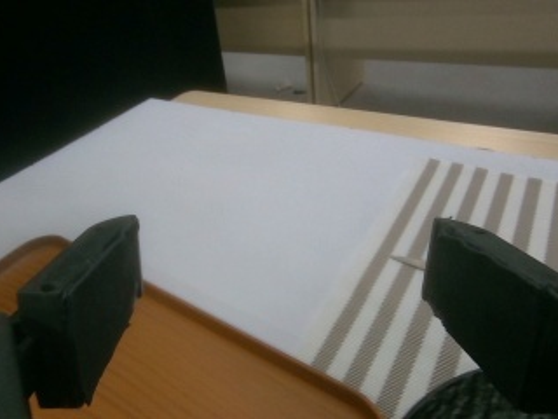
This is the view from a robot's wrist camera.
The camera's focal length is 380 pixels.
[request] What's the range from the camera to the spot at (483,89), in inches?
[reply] Approximately 88.0 inches.
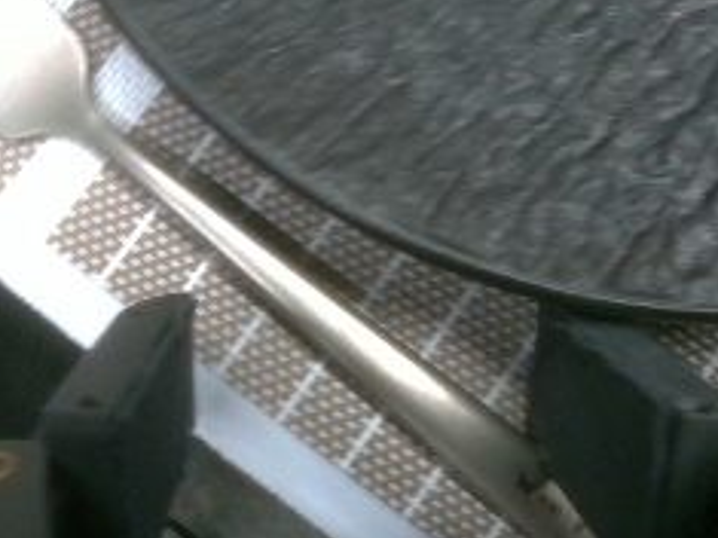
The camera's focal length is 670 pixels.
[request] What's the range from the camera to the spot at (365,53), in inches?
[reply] Approximately 3.9 inches.
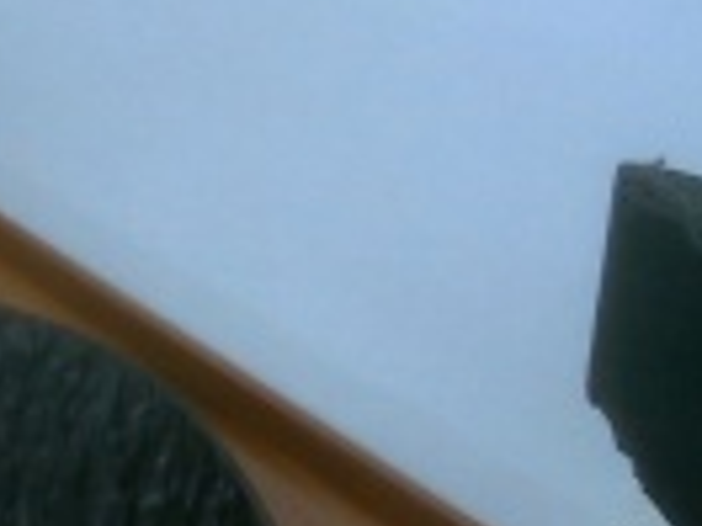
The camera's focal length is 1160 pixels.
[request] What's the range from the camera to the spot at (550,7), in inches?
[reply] Approximately 13.9 inches.
